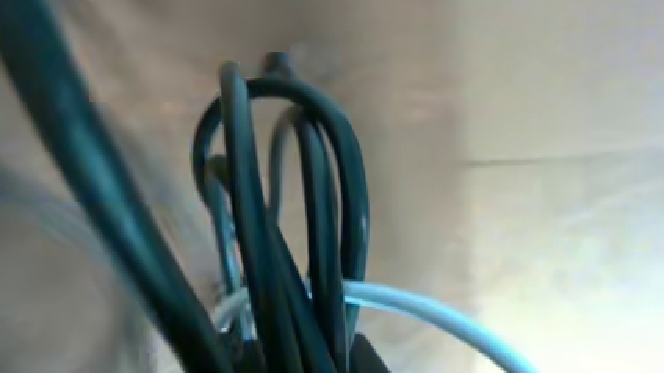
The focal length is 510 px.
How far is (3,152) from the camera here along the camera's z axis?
161 mm

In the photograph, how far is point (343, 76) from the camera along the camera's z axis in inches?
17.01

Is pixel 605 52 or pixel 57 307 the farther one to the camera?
pixel 605 52

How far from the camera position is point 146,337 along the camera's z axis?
0.697 feet

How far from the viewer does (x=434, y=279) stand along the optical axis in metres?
0.654

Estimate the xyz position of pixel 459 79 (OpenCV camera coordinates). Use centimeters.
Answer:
(20.4, -17.3, 83.6)

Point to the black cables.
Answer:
[290,215]

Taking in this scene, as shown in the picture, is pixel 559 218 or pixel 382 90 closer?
pixel 382 90

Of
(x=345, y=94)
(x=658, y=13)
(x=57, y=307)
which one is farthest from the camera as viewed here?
(x=658, y=13)

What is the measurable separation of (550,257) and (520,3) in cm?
39.4

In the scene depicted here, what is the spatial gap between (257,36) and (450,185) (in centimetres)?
52.5

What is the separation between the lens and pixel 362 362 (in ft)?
0.256

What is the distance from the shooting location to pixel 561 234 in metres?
0.808

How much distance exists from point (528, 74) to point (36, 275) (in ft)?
2.548

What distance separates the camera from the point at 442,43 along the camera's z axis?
2.636ft

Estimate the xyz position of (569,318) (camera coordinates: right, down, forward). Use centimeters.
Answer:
(36.6, 20.5, 81.5)

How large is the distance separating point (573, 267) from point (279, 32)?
65.9 cm

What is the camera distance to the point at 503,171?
0.829 m
